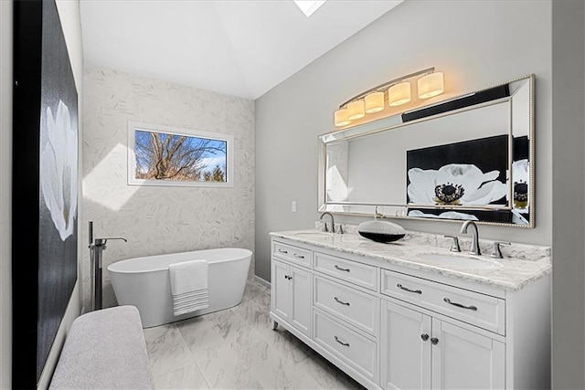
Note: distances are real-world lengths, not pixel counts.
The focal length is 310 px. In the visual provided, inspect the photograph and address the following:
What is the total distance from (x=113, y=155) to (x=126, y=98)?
0.68 m

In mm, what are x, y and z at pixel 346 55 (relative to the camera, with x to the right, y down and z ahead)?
(510, -1311, 2871)

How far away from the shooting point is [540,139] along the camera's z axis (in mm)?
1626

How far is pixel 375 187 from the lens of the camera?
2.58 meters

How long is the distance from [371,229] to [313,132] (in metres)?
1.43

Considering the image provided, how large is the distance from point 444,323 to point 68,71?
198cm

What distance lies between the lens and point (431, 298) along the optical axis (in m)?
1.50

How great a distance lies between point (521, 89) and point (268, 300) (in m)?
3.10

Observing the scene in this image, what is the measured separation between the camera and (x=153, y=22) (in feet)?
10.4

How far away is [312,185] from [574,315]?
302cm

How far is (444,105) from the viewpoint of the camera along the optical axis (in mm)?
2055

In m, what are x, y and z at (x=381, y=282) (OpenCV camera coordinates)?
(0.51, 0.50, 1.75)

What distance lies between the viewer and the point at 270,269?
13.1 feet

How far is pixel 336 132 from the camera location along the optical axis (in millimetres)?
2918

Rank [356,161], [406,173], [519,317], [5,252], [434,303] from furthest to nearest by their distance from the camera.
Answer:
[356,161]
[406,173]
[434,303]
[519,317]
[5,252]

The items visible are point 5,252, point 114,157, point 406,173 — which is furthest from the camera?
point 114,157

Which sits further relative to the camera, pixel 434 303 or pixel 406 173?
pixel 406 173

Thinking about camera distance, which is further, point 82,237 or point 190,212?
point 190,212

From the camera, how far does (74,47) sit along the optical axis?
203cm

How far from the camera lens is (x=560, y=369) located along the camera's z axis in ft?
0.95

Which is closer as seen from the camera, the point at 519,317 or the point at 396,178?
the point at 519,317

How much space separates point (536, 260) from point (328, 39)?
2478 millimetres

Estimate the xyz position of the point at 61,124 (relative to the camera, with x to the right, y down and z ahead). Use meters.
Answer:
(-0.76, -0.23, 1.01)
